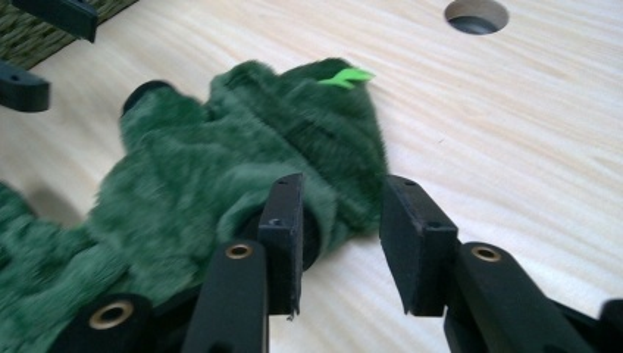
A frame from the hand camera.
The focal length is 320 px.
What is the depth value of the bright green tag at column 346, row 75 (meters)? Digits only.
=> 0.200
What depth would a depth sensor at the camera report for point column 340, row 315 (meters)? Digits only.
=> 0.166
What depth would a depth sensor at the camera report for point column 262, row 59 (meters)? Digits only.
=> 0.266
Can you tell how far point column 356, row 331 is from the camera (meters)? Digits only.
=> 0.161
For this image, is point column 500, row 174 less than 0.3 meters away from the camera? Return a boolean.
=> true
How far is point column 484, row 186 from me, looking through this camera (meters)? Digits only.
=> 0.190
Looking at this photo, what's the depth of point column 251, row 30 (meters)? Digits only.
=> 0.287
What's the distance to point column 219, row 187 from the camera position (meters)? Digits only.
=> 0.151
